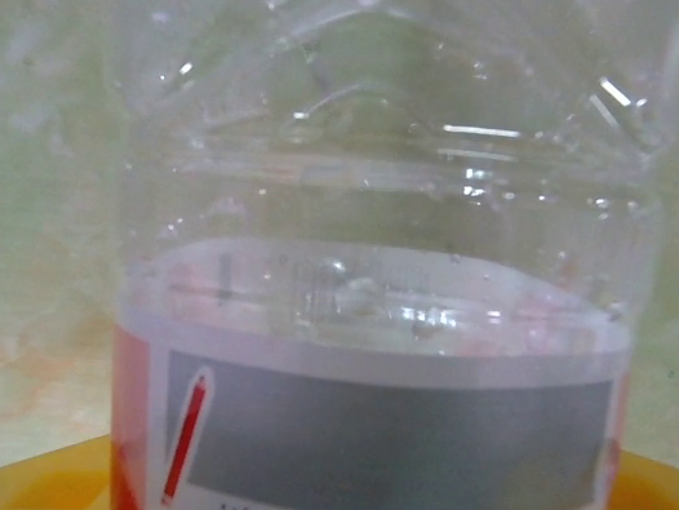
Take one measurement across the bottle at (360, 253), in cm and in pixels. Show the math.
Actual size ≈ 12.4 cm
Edge pixels: (123, 253), (656, 253)
Apparent size = 656 − 123 = 533 px
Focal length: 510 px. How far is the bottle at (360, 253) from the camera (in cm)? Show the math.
Distance = focal length × actual size / apparent size = 510 × 12.4 / 533 = 11.9 cm
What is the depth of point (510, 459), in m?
0.051
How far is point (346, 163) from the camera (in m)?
0.115
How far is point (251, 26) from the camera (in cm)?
11.2
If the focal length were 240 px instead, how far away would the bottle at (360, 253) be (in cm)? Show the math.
Distance = focal length × actual size / apparent size = 240 × 12.4 / 533 = 5.6 cm
